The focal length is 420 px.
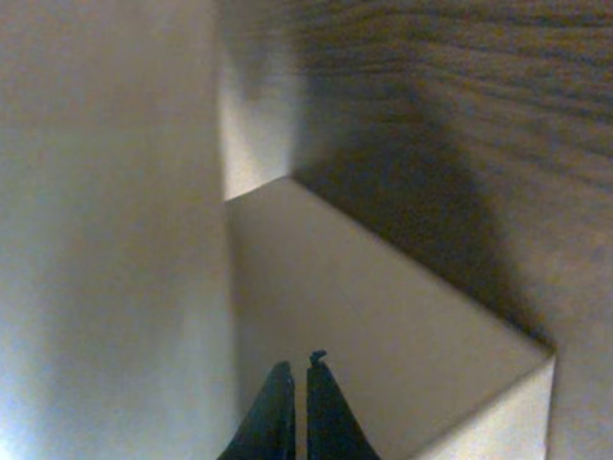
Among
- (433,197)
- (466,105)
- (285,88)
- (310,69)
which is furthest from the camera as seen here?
(285,88)

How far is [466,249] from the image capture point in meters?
0.14

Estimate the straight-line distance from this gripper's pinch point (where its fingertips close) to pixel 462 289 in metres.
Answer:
0.09

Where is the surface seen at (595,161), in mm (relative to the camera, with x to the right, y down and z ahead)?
(61, -14, 87)

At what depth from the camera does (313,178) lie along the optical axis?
0.25 meters

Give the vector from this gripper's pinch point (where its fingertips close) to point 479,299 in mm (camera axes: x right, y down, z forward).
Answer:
(63, -10, 53)

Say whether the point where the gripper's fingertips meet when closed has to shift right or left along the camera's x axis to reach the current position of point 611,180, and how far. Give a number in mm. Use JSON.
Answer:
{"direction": "right", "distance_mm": 65}

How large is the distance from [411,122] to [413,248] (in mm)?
58

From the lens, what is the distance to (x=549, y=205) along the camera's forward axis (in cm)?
10.3

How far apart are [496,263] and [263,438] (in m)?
0.10

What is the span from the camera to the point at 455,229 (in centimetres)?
14.3

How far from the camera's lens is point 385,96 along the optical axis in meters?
0.14

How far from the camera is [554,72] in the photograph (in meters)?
0.09

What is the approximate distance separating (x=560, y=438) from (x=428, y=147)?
10.9cm

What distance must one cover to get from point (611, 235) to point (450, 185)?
0.166 feet

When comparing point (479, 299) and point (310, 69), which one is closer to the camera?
point (479, 299)

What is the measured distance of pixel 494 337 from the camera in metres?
0.13

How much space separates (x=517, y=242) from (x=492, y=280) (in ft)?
0.07

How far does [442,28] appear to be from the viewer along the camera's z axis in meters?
0.11

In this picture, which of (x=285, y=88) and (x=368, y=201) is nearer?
(x=368, y=201)

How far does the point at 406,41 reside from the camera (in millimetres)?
123

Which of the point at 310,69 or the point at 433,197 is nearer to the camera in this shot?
the point at 433,197

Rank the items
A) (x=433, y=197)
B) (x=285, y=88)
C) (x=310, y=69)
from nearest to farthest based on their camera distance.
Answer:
(x=433, y=197) → (x=310, y=69) → (x=285, y=88)

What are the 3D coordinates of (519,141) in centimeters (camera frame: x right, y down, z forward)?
(5.3, -2.2, 10.3)

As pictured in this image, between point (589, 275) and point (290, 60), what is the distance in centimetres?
15.9

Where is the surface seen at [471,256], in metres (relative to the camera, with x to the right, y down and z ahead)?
(0.056, 0.009, 0.141)
